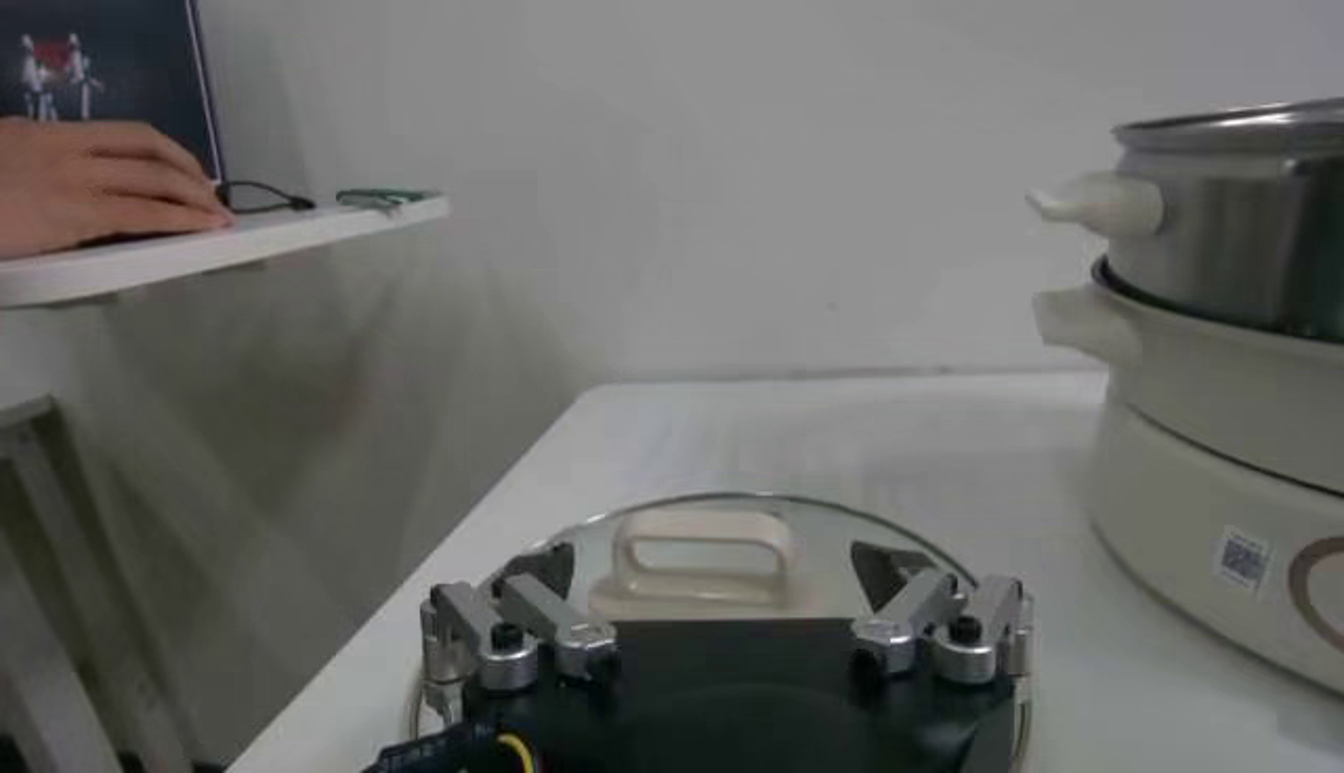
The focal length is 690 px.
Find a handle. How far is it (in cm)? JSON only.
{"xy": [679, 528], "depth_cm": 31.5}
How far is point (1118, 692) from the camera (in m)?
0.29
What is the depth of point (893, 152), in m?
0.61
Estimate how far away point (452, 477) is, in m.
0.82
